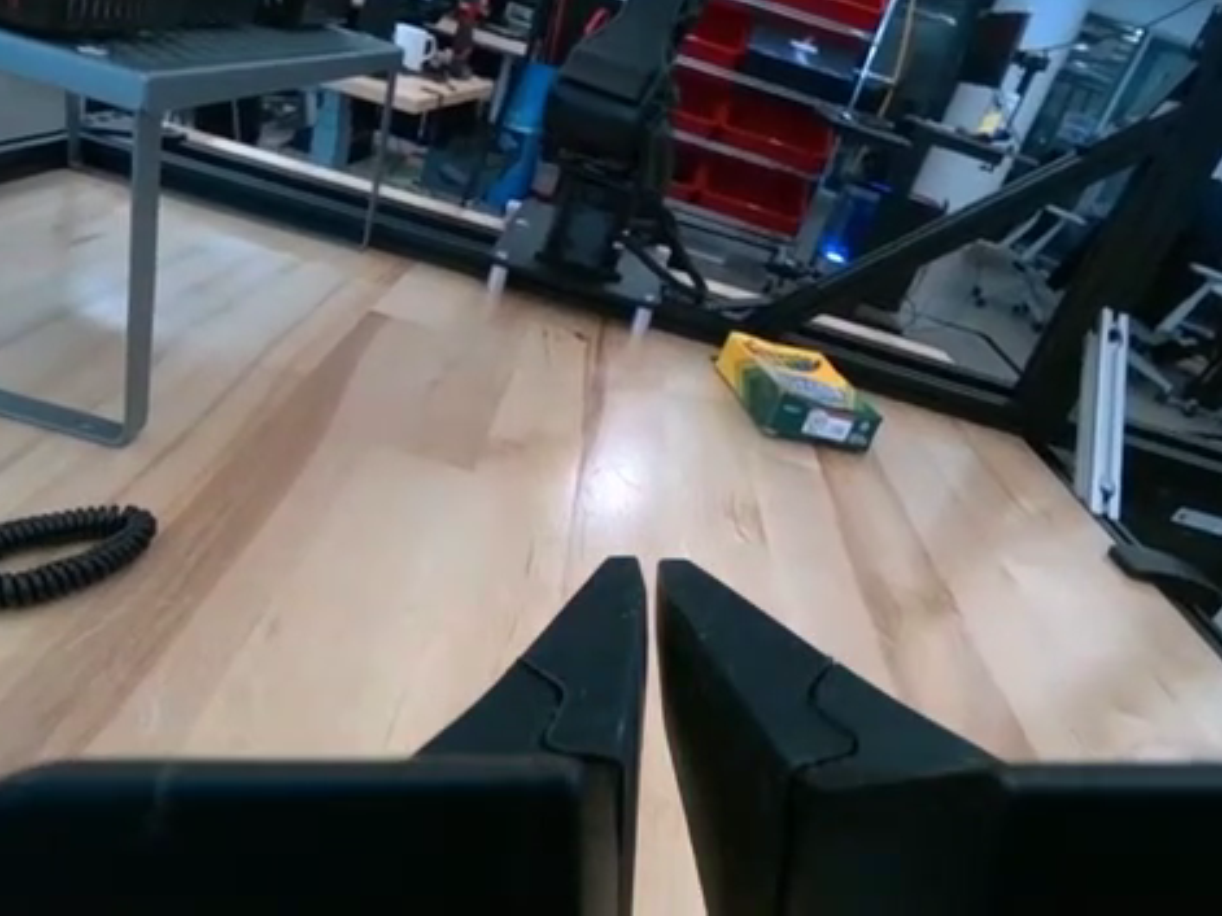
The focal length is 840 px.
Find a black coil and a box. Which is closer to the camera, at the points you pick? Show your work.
Black coil: at (120, 528), depth: about 27.3 cm
Box: at (802, 400), depth: about 49.6 cm
Comparison: 27.3 < 49.6
Answer: black coil
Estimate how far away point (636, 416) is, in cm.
47.5
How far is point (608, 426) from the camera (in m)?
0.451
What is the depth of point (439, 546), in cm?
32.1
